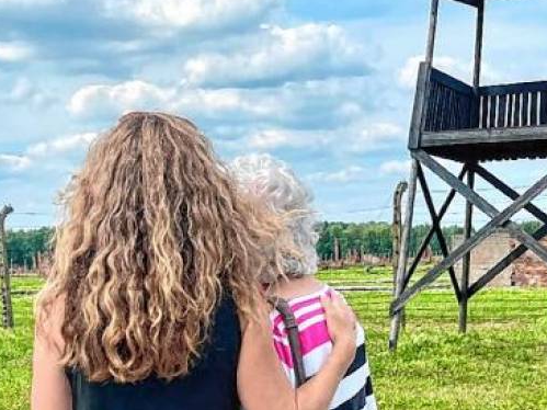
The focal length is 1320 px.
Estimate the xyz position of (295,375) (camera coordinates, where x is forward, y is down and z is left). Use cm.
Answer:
(363, 47, -6)

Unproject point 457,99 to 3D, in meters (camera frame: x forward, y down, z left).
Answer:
(17.85, -1.44, -2.50)

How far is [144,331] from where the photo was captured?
3132 millimetres

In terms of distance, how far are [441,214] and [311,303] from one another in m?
15.1

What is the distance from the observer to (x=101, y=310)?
3163 millimetres

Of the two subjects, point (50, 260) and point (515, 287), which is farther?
point (515, 287)

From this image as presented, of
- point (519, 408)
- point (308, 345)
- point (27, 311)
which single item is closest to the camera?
point (308, 345)

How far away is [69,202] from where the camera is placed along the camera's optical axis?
129 inches

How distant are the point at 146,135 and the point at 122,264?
0.32 m

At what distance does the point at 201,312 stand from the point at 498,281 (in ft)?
136

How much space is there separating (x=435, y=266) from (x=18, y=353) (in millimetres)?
5191

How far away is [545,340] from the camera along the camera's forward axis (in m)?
17.8

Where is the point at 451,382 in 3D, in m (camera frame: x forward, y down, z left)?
(13.22, 1.78, -1.79)

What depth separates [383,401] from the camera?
11.5m

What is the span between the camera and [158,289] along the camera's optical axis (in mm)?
3122

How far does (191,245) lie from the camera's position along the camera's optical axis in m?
3.17

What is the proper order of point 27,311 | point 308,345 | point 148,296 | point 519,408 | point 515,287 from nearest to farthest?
point 148,296 → point 308,345 → point 519,408 → point 27,311 → point 515,287

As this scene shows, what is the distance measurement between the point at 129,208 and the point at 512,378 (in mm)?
10809

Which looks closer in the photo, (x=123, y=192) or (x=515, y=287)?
(x=123, y=192)

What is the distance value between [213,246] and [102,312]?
31 centimetres

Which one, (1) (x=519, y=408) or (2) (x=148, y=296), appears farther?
(1) (x=519, y=408)

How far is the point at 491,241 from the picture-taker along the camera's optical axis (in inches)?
1796

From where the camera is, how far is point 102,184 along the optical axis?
3.20 m
